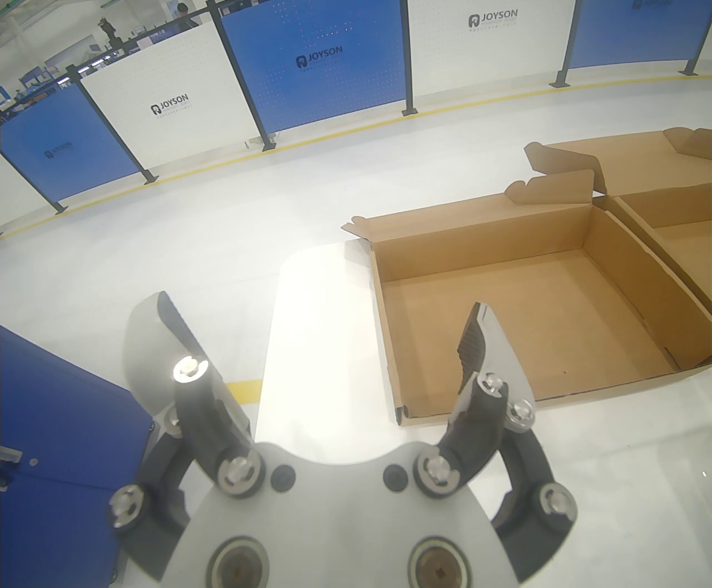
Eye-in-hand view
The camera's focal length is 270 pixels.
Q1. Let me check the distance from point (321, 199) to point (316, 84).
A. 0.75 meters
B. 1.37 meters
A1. B.

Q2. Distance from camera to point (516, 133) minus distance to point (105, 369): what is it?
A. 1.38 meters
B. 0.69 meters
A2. B.

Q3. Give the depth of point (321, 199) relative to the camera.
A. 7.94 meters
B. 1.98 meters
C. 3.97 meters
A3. B.

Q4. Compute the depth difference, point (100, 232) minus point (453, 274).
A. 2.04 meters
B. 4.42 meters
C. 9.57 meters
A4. A.

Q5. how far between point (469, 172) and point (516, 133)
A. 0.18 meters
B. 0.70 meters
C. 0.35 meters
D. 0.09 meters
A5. B.

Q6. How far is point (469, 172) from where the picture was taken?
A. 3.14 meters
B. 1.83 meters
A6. B.

